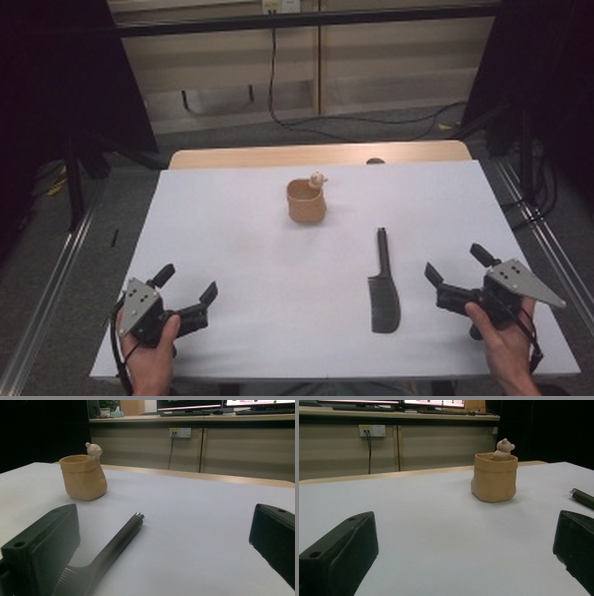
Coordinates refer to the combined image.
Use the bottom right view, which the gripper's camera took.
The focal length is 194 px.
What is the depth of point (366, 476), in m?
0.494
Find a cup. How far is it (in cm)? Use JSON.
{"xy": [494, 476], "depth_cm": 32.9}
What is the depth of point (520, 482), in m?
0.457
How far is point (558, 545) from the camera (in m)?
0.091
